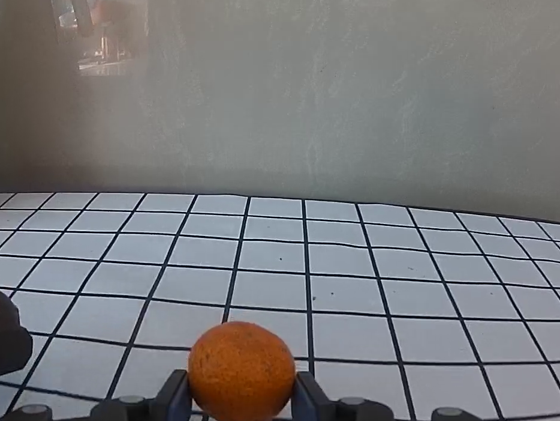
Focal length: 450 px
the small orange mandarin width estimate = 0.03 m
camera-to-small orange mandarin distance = 0.13 m
